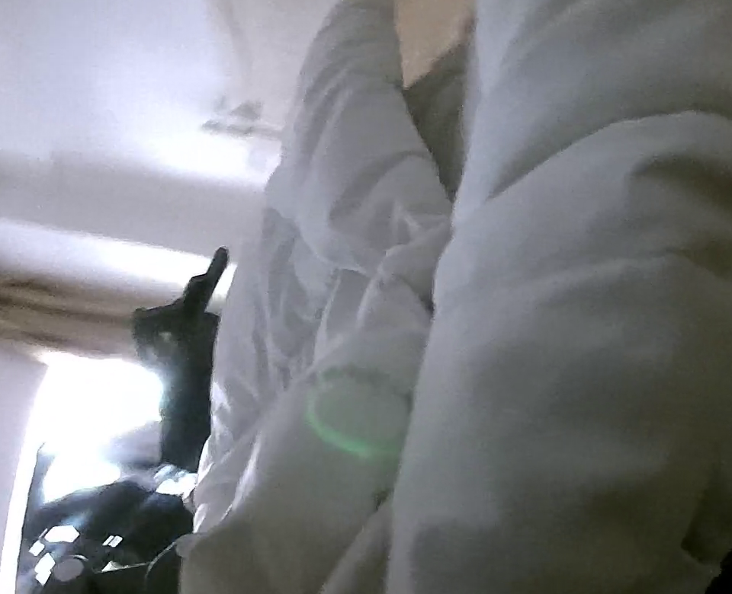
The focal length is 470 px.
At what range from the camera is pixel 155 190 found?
183.6 cm

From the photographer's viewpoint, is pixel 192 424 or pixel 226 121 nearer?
pixel 192 424

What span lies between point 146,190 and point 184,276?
1.368ft

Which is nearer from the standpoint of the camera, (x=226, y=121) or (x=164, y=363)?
(x=164, y=363)

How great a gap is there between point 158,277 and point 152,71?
817mm

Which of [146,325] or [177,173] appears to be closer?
[146,325]

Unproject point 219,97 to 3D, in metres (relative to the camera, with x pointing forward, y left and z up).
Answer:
(1.569, 0.562, 0.733)

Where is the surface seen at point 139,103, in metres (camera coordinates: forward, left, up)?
(1.542, 0.894, 0.740)

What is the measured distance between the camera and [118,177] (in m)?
1.786

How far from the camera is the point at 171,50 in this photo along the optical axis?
4.590ft

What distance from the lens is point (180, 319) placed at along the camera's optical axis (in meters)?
0.433

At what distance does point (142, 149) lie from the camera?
5.588 ft

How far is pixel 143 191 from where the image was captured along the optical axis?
1814 millimetres

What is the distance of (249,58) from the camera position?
1.458 meters

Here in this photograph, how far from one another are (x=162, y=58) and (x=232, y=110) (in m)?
0.355

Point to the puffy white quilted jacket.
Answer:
(540, 327)

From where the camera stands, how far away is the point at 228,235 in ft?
6.066

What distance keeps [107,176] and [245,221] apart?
2.222 ft
